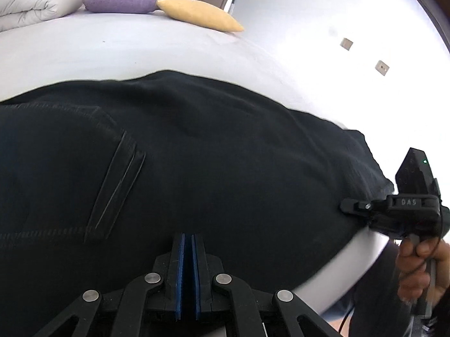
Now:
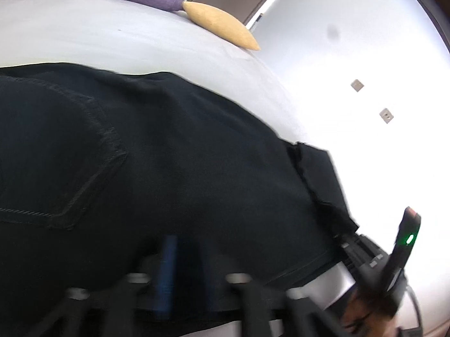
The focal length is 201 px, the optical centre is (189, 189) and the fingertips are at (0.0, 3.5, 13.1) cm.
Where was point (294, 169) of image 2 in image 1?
[308, 139]
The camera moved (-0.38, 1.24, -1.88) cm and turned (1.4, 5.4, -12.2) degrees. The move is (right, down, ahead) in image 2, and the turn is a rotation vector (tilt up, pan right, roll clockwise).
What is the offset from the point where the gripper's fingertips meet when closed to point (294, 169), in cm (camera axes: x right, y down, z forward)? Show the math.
Same point in image 1: (308, 139)
Lens distortion: too large to triangulate
Estimated depth ≈ 23.4 cm
Right of the camera ≈ 13.5 cm
Down from the camera ≈ -2.5 cm
Offset = (right, down, depth) − fingertips = (13.5, -2.5, 23.4) − (0.0, 3.5, 13.1) = (13.5, -6.0, 10.3) cm
Between the fingers? no
